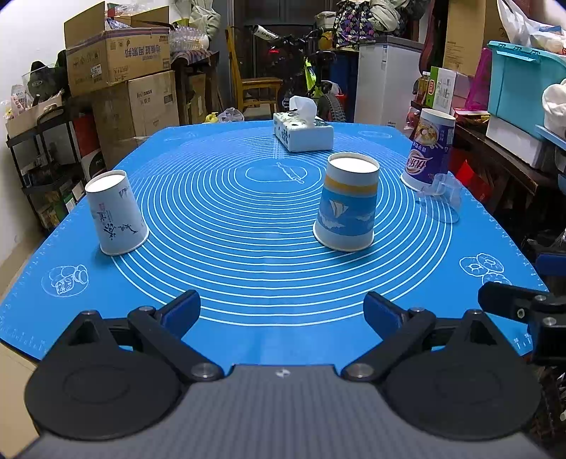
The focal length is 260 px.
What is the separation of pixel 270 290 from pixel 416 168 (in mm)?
281

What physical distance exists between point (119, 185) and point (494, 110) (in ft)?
3.174

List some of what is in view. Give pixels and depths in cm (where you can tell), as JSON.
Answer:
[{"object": "blue mat", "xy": [248, 282], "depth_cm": 22.3}, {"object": "clear plastic cup", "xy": [442, 199]}, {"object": "white paper cup", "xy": [116, 213], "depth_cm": 22.5}, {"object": "blue sailboat cup", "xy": [346, 208], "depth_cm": 23.1}, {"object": "tall purple cup", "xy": [428, 153], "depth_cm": 32.1}, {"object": "tissue box", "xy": [304, 133], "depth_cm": 44.1}]

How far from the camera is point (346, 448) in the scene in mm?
35

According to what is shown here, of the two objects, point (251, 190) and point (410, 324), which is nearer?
point (410, 324)

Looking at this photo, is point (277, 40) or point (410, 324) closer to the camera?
point (410, 324)

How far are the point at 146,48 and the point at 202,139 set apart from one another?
28.10 inches

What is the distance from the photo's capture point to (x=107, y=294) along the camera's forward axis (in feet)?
0.660

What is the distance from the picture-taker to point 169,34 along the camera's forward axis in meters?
0.908

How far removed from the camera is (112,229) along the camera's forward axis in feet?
0.750

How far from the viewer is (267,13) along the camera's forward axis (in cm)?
215.1

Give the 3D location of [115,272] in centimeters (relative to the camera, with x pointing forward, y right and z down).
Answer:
(22.5, -17.0, 4.2)

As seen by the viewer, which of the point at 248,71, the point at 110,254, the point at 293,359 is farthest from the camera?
the point at 248,71

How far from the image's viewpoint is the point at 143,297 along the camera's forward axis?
0.667ft

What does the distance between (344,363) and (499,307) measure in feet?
0.354

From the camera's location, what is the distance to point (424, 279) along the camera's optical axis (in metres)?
0.220

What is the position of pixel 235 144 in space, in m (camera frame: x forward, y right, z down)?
(0.500, -0.097, -0.170)

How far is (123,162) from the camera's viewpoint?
0.456 metres
